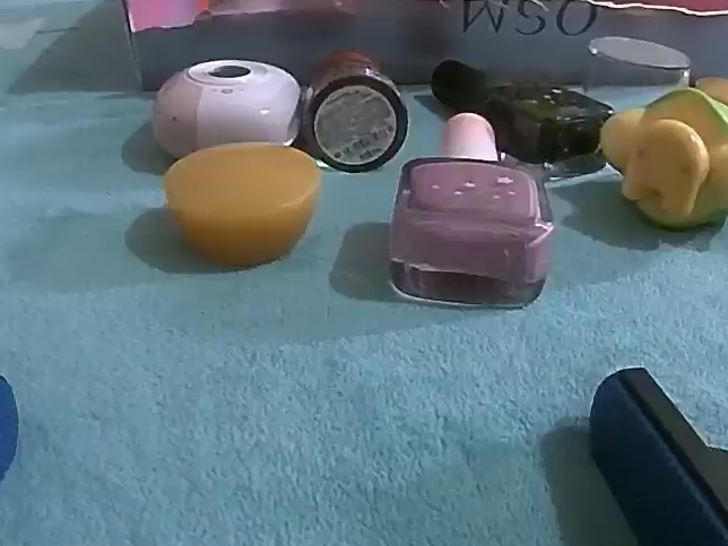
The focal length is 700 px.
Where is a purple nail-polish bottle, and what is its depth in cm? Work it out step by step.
Position in the image: (471, 218)
Opposite edges: (395, 201), (551, 220)
Size in pixels = sqrt((551 - 395)^2 + (220 - 201)^2) = 157 px
Real size ≈ 3.4 cm
Depth = focal length * real size / size in pixels = 700 * 3.4 / 157 = 15.2 cm
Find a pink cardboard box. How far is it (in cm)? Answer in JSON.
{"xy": [716, 25], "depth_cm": 26.2}
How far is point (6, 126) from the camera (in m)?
0.239
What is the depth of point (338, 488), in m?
0.099
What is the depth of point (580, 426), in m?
0.108
